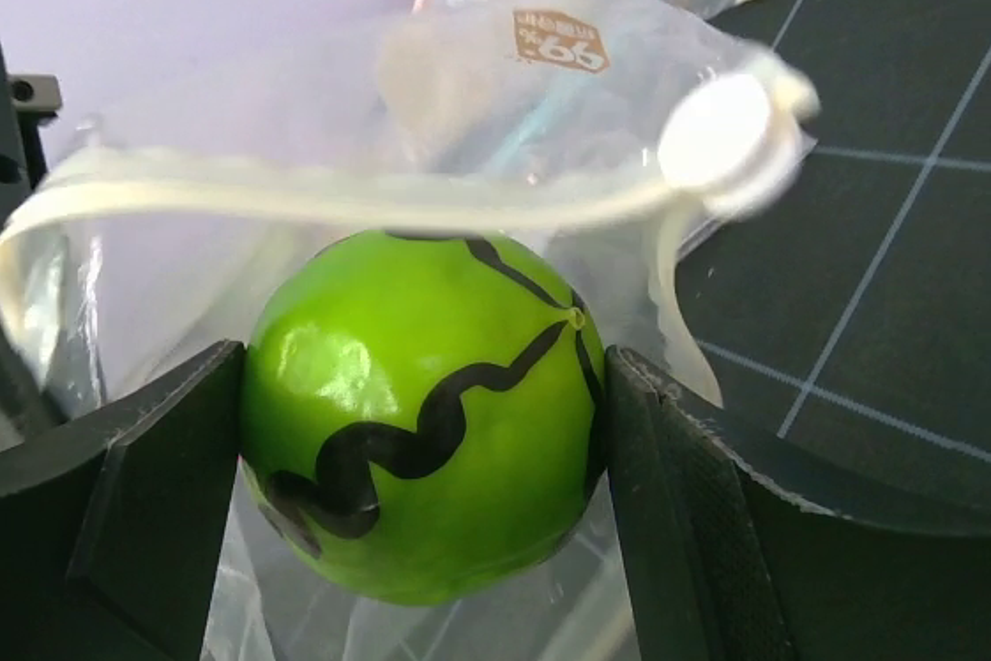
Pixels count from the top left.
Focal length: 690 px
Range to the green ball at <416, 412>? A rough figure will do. 4 inches.
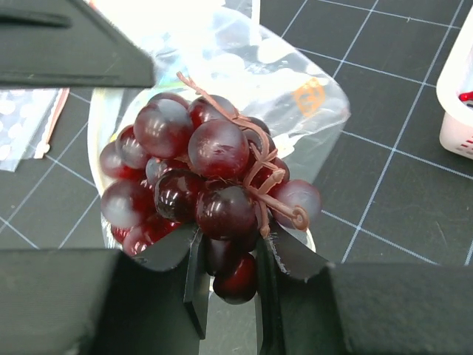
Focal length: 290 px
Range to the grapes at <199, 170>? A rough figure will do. 4 inches.
